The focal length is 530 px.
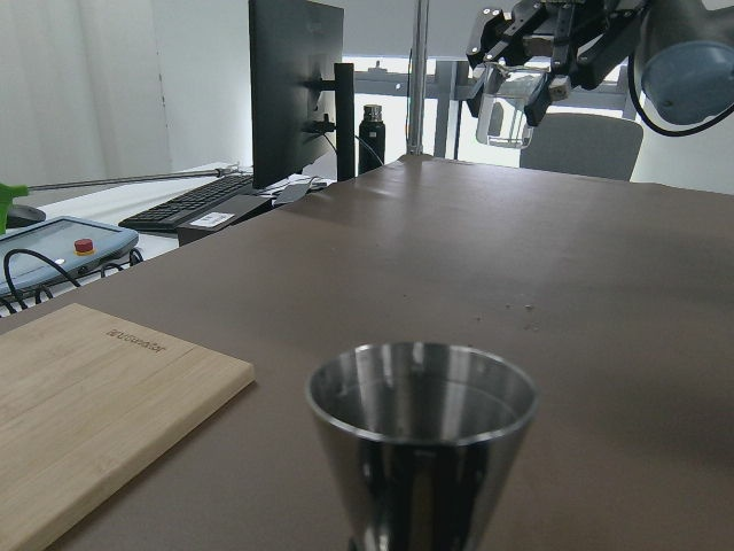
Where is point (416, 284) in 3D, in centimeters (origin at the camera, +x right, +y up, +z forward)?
(6.2, -0.7, 66.5)

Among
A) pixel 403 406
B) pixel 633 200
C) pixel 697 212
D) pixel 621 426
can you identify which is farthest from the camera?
pixel 633 200

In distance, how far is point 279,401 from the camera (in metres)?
0.445

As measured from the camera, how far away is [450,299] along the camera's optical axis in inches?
24.76

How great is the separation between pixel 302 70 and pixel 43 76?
1847 millimetres

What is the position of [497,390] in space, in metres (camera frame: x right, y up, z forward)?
(0.029, -0.025, 0.121)

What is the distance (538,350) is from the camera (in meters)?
0.527

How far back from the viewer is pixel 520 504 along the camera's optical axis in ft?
1.149

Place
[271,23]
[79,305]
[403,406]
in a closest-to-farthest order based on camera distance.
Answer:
1. [403,406]
2. [79,305]
3. [271,23]

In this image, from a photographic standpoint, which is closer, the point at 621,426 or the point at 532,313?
the point at 621,426

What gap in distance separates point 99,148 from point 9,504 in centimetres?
240.0

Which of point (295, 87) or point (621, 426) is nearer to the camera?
point (621, 426)

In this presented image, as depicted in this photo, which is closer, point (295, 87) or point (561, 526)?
point (561, 526)

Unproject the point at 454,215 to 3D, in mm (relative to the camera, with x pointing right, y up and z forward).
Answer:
(153, 111, 935)

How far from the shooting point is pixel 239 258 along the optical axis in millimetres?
729

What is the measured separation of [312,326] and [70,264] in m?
0.539

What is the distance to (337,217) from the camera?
90.9 cm

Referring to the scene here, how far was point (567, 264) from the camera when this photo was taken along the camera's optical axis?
73.2 cm

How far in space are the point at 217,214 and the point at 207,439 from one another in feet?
2.261

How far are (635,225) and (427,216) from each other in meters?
0.350

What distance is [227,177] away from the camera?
56.66 inches

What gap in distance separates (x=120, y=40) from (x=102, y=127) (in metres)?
0.393

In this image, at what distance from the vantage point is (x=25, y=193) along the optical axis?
3.512ft
